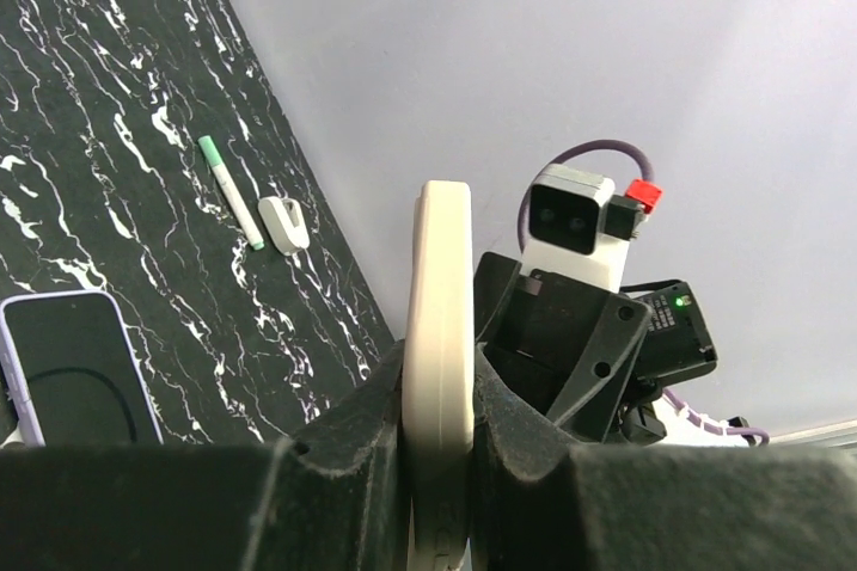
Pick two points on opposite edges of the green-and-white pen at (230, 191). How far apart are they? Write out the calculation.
True span: about 12.3 cm
Endpoints: (202, 137), (260, 248)
Apparent span = sqrt((260 - 202)^2 + (248 - 137)^2) = 125 px
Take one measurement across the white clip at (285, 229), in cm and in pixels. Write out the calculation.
True span: about 6.5 cm
Endpoints: (275, 197), (294, 254)
Apparent span = sqrt((294 - 275)^2 + (254 - 197)^2) = 60 px
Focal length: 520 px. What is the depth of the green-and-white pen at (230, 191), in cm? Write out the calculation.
Distance = focal length * true span / apparent span = 520 * 12.3 / 125 = 51.2 cm
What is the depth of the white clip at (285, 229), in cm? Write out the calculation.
Distance = focal length * true span / apparent span = 520 * 6.5 / 60 = 56.3 cm
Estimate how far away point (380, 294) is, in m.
0.782
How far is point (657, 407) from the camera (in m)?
0.421
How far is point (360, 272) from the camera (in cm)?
75.4
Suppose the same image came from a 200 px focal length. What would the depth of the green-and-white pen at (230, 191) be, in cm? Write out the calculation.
Distance = focal length * true span / apparent span = 200 * 12.3 / 125 = 19.7 cm
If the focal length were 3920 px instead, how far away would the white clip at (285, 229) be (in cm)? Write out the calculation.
Distance = focal length * true span / apparent span = 3920 * 6.5 / 60 = 424.7 cm
